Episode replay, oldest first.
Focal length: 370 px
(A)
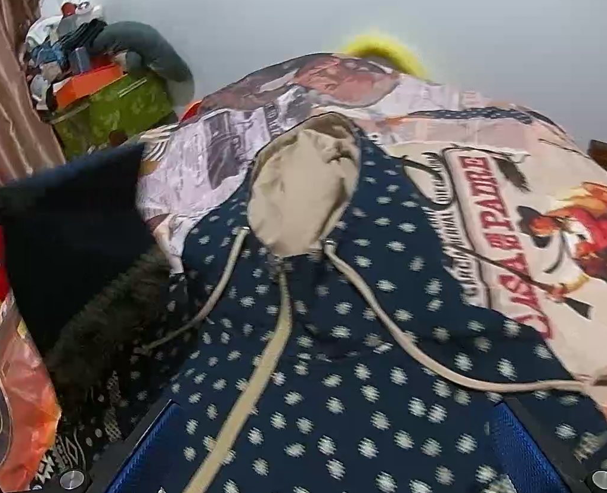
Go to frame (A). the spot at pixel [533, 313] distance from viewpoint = 24.6 cm.
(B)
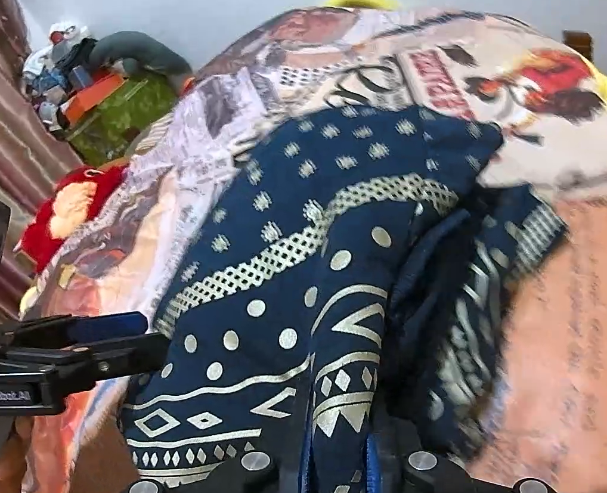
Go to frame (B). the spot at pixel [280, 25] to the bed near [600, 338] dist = 78.6 cm.
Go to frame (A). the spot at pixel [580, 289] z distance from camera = 26.2 cm.
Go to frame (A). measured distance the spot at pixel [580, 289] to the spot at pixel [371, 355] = 20.6 cm.
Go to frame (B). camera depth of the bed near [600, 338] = 13.5 cm.
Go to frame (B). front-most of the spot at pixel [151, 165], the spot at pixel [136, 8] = The spot at pixel [151, 165].
